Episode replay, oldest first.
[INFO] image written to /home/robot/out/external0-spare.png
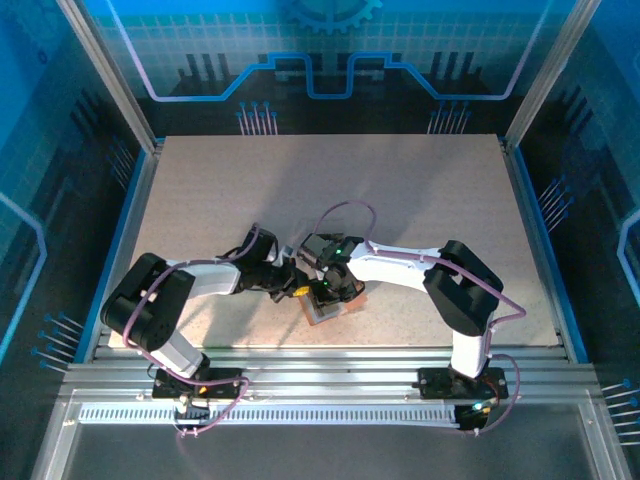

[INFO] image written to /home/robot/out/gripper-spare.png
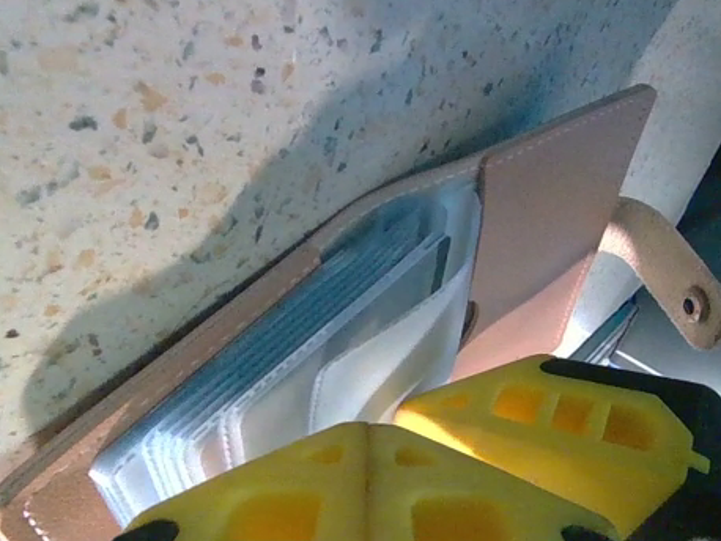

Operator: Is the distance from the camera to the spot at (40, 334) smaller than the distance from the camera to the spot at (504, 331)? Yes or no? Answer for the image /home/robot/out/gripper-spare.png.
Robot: Yes.
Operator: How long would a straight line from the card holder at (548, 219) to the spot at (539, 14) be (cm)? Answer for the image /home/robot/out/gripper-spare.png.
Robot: 5.6
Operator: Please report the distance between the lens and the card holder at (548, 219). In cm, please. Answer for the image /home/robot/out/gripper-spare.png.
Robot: 16.7
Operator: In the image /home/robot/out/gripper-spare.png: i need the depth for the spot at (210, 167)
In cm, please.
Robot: 8.0
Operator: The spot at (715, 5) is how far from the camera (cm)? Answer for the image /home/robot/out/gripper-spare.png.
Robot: 26.9
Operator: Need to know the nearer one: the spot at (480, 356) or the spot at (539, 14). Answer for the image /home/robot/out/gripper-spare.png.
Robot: spot at (539, 14)
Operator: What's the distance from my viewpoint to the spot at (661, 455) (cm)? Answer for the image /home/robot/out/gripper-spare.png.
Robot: 12.2
